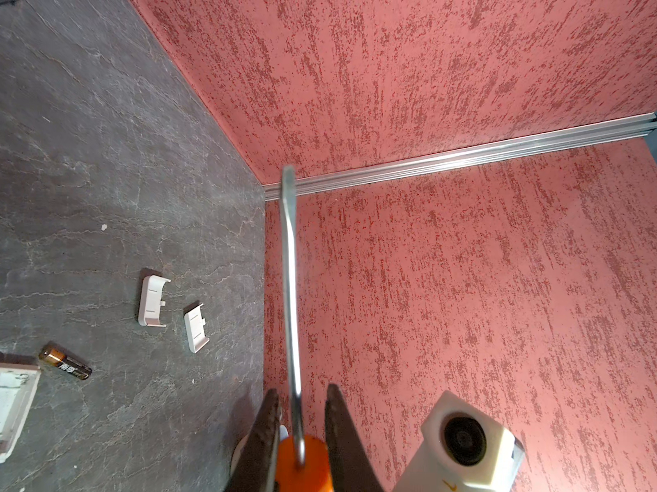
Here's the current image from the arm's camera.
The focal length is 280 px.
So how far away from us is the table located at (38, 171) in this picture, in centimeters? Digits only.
20.8
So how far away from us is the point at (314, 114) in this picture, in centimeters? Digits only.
58.1
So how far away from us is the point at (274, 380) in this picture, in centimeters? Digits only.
68.0
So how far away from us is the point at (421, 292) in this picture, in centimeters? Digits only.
69.8
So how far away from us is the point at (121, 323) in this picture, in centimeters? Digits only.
27.4
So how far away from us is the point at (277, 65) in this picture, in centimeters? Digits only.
46.7
